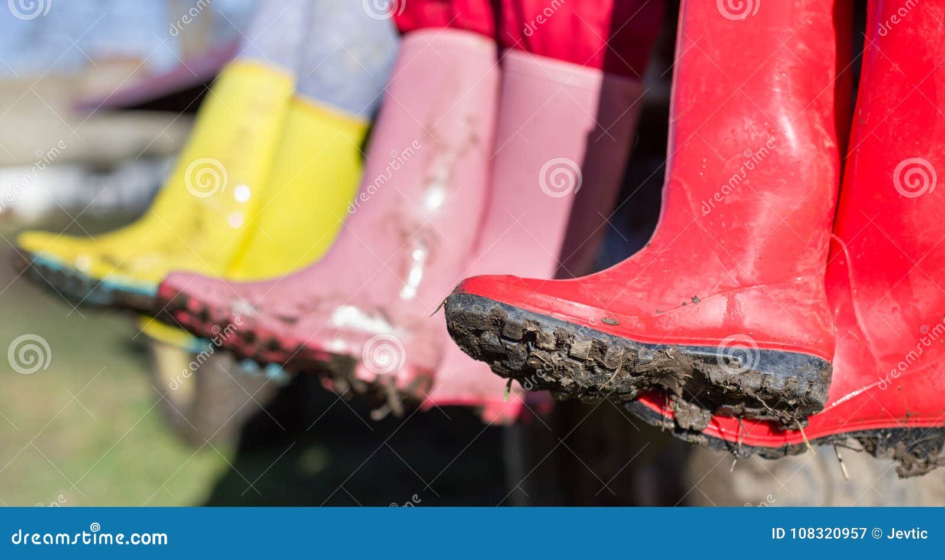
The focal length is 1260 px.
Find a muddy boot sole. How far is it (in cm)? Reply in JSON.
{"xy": [634, 364], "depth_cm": 64.8}
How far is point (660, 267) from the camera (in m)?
0.679
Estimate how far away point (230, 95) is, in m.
0.968
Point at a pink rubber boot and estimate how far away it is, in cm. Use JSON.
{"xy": [380, 232], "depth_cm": 84.1}
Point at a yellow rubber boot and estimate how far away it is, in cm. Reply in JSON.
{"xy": [183, 200], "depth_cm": 95.0}
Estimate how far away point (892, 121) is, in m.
0.676
